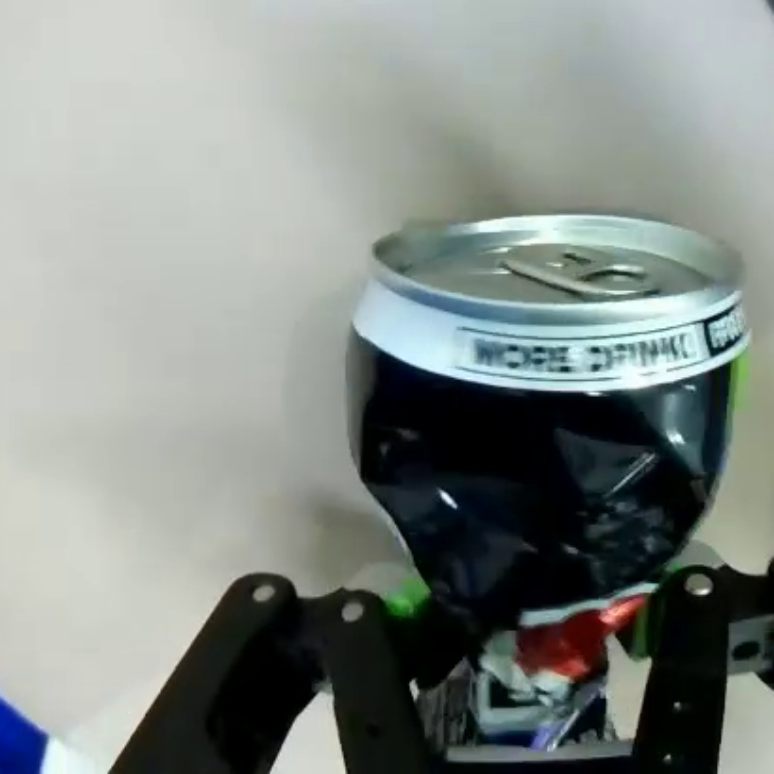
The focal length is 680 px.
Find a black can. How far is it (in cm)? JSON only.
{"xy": [548, 416], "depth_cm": 8.5}
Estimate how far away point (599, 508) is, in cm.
9.1
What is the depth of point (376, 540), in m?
0.170
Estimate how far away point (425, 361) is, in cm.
8.8
